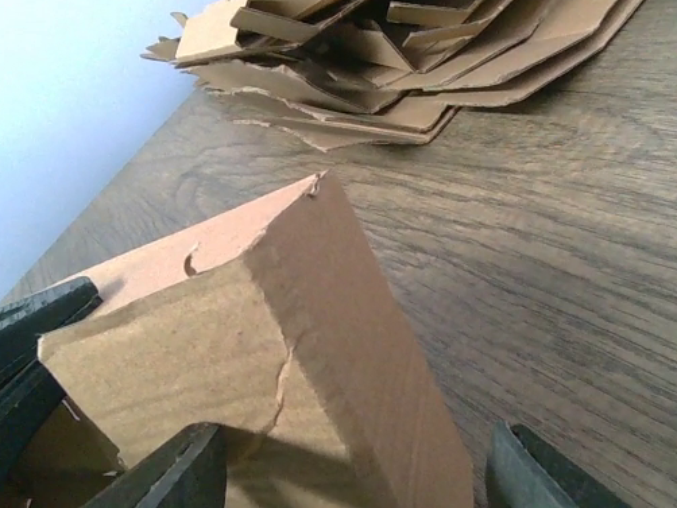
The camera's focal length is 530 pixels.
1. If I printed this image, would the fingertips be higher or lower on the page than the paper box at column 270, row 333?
Lower.
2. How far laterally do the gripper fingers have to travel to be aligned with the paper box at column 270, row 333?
1.3 centimeters to the left.
